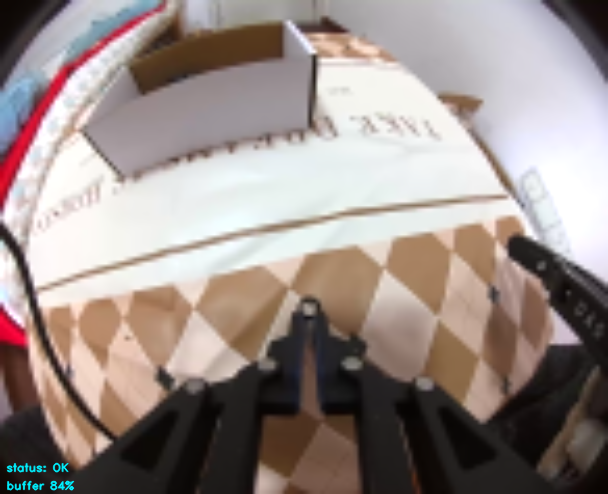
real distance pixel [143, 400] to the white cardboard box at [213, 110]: 206 millimeters
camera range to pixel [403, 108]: 198 millimeters
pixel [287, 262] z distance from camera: 141 millimeters
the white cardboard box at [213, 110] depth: 132 millimeters
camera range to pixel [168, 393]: 110 millimeters
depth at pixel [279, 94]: 134 millimeters
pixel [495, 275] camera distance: 146 millimeters
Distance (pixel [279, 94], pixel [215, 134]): 59 millimeters
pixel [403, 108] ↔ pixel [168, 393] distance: 324 millimeters
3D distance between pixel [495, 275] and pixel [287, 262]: 169 millimeters
